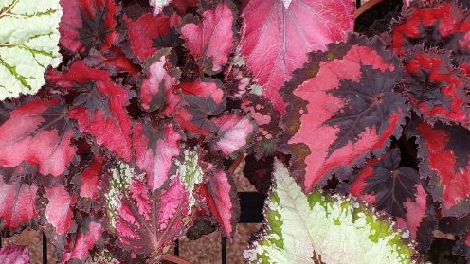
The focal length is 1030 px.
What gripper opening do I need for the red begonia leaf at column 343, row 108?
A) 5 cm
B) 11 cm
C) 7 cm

C

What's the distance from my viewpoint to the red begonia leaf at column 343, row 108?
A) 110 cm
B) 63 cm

B

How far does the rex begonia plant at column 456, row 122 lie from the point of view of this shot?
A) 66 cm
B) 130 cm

A

